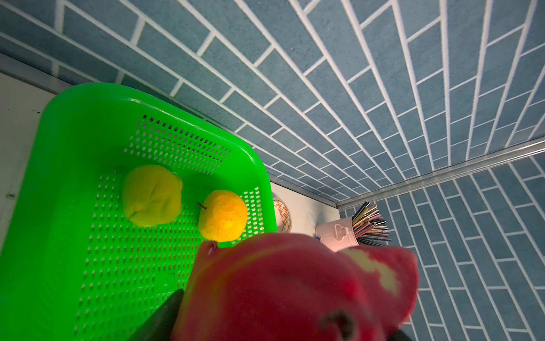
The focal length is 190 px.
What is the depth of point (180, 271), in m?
0.27
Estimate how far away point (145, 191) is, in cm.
21.6
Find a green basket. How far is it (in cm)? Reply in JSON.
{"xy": [74, 118], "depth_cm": 16.7}
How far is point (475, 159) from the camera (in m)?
0.58
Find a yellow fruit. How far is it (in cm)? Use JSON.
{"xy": [222, 215], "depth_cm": 27.5}
